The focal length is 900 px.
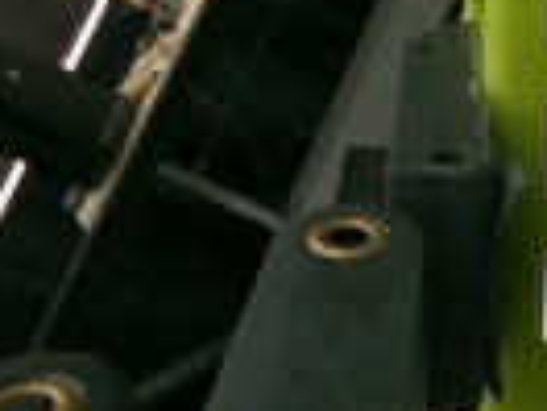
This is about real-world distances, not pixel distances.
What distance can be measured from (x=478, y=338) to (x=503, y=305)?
0.013 metres

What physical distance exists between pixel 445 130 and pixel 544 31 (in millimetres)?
15

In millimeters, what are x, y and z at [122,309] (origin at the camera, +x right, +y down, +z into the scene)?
(-265, 187, 1775)

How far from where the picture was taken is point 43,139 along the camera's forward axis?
1296 millimetres

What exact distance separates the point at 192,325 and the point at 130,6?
0.604 meters

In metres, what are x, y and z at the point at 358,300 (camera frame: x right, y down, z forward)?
(0.007, 0.007, 0.069)

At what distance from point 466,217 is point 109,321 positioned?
173.1 cm

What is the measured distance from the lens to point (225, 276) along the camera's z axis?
180.2 cm

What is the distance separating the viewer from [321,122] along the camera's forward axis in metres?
1.938

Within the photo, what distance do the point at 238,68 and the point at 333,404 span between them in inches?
73.29

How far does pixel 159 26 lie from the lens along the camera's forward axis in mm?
1470

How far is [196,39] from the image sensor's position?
3.945 ft

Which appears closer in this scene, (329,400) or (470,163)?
(329,400)

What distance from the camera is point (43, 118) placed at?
1.279 meters

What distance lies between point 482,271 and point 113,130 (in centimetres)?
124.9

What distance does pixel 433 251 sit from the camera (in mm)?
83

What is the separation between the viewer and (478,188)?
8.1 centimetres

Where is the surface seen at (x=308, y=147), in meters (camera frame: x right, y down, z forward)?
(0.079, -0.123, 1.920)

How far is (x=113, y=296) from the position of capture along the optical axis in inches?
69.75
